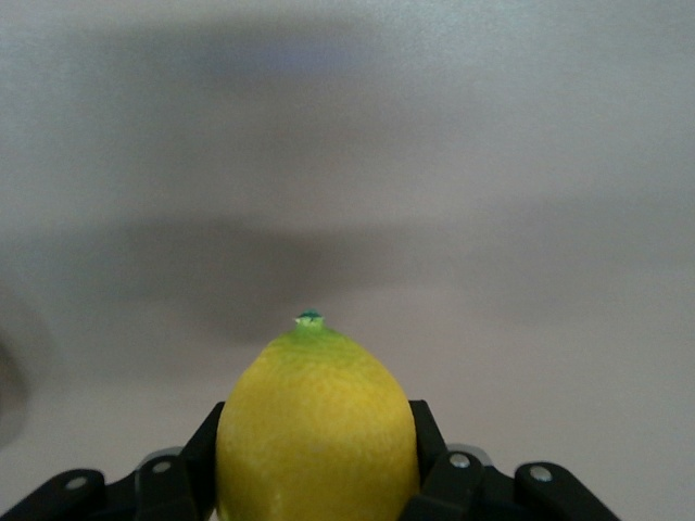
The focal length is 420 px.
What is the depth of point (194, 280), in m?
0.27
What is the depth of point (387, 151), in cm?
23.1
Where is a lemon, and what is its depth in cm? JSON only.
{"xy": [317, 428], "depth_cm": 10.4}
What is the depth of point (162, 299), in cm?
27.9
